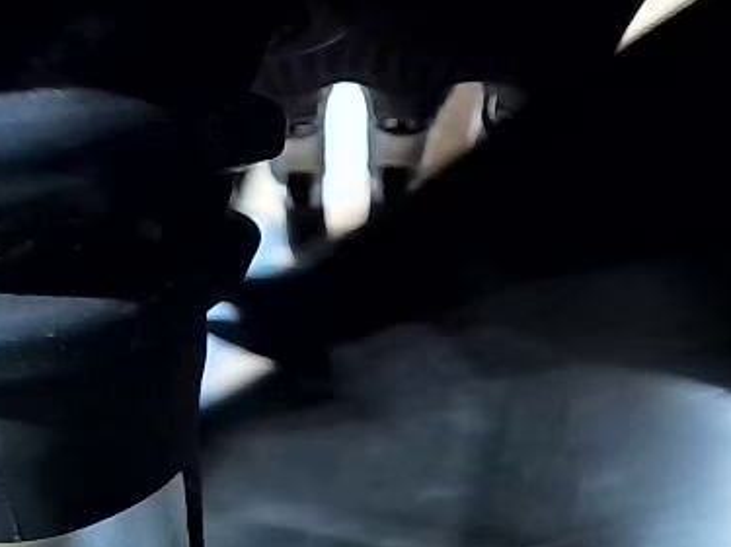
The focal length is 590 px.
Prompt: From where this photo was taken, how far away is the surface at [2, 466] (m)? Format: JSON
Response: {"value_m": 0.059}

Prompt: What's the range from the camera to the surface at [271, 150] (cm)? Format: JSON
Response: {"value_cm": 7.0}

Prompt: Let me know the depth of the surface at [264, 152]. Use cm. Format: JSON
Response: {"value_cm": 6.7}

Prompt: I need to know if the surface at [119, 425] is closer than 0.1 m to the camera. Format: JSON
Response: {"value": true}

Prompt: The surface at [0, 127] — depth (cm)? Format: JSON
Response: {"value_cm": 4.5}

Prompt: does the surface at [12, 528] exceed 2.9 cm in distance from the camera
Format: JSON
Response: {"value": true}

